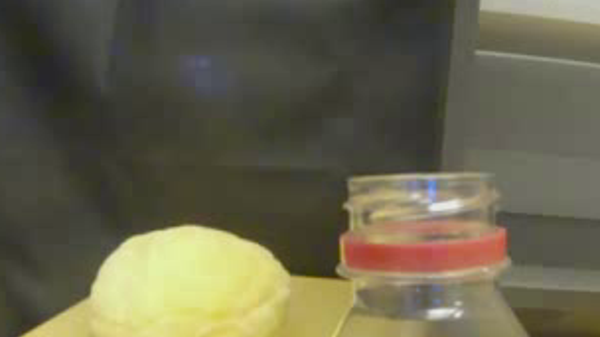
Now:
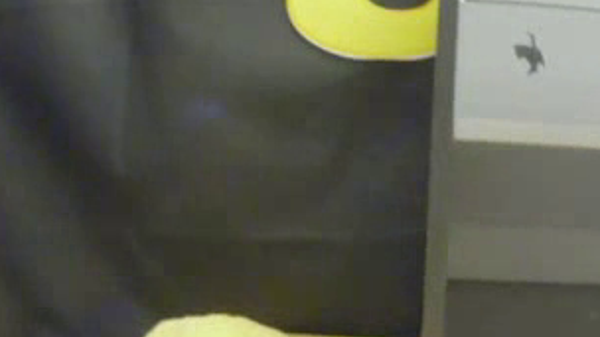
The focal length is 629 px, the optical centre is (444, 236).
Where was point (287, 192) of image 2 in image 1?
[280, 118]
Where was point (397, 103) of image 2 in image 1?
[401, 29]
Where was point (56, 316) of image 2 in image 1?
[21, 250]
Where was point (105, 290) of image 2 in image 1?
[76, 221]
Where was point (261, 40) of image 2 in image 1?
out of view
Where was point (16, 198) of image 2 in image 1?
out of view
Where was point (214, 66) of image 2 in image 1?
out of view
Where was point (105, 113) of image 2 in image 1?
[92, 34]
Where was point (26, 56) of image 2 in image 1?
out of view
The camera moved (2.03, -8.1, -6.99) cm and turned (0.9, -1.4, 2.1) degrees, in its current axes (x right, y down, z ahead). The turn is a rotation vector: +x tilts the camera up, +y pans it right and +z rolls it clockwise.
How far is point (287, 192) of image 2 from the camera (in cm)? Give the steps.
Same point in image 1: (280, 118)
Lens distortion: too large to triangulate
Estimated depth ≈ 84.2 cm
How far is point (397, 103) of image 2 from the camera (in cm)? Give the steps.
Same point in image 1: (401, 29)
Lens distortion: too large to triangulate
Estimated depth ≈ 82.8 cm
